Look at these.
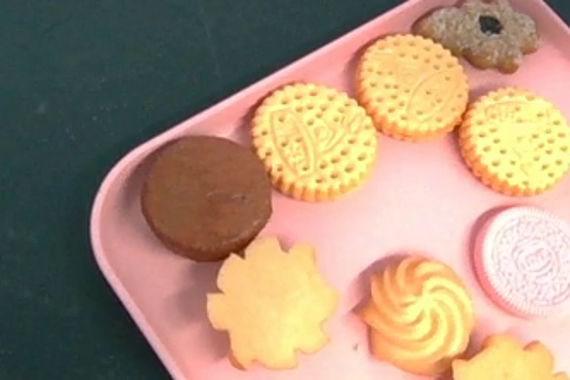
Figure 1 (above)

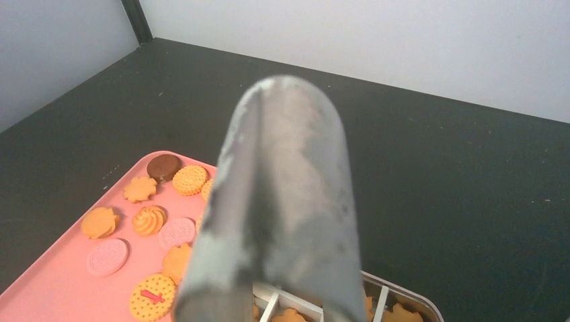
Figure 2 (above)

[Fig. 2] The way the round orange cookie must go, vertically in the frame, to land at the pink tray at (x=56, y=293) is down.
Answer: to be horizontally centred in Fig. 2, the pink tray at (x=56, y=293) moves right.
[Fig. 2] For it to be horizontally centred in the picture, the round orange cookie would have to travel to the right.
